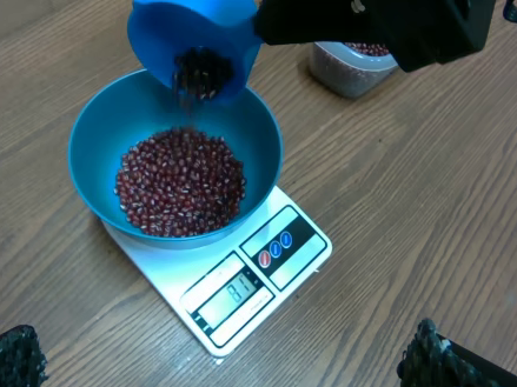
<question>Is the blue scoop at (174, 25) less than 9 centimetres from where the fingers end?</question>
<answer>Nope</answer>
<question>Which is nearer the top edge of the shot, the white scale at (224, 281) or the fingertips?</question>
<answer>The white scale at (224, 281)</answer>
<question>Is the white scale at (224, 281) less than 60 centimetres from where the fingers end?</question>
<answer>Yep</answer>
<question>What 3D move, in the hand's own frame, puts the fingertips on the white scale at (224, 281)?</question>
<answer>Left by 0.5 centimetres, then down by 13.1 centimetres, then forward by 20.6 centimetres</answer>
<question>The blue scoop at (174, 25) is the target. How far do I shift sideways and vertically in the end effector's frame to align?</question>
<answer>Left by 3.4 centimetres, then up by 7.3 centimetres</answer>
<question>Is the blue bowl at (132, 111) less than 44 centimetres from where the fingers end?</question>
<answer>Yep</answer>
